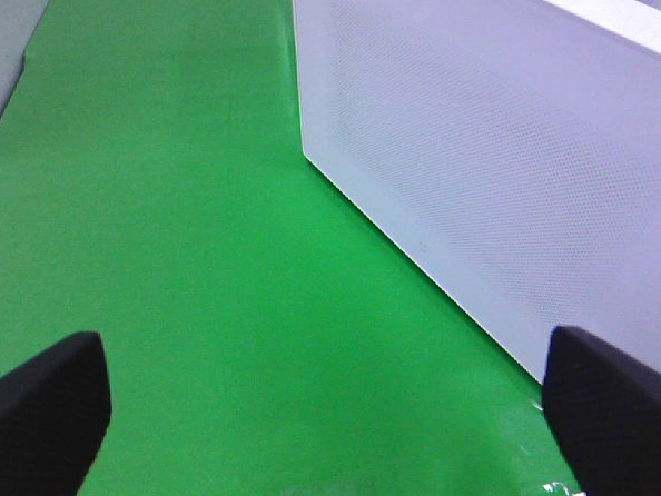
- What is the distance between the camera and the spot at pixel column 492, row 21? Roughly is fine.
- 0.26 m
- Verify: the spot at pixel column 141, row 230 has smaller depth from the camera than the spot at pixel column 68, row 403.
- no
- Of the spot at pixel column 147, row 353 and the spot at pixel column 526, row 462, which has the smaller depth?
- the spot at pixel column 526, row 462
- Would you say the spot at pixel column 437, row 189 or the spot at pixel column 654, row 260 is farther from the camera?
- the spot at pixel column 437, row 189
